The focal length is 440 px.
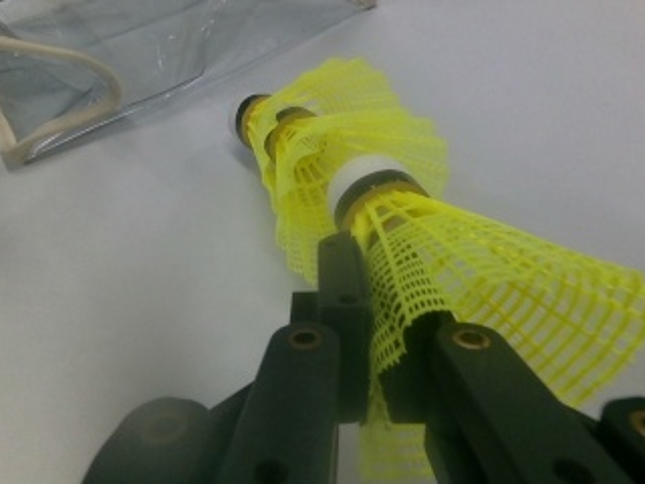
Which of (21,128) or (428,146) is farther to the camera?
(21,128)

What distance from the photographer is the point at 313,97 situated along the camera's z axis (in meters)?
0.176

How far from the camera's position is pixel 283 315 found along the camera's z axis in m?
0.158

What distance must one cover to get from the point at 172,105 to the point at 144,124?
0.065ft

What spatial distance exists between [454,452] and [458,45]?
24.5 centimetres

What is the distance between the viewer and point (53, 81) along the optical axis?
0.279 metres

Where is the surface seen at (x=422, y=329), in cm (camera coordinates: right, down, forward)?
(1.7, 1.5, 7.7)

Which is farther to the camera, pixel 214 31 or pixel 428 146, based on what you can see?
pixel 214 31

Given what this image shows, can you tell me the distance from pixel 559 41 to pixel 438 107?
0.290 feet

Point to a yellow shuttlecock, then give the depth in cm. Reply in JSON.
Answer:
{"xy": [490, 273], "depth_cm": 8.9}

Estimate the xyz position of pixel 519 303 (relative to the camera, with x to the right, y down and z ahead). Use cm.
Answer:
(4.8, 1.5, 10.6)

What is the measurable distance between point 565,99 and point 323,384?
8.36 inches

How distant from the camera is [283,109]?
0.173m

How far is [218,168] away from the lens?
0.697 ft

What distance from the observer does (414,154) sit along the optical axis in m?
0.163

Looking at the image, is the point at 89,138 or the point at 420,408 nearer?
the point at 420,408

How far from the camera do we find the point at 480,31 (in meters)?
0.259

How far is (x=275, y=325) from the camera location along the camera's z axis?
0.156m
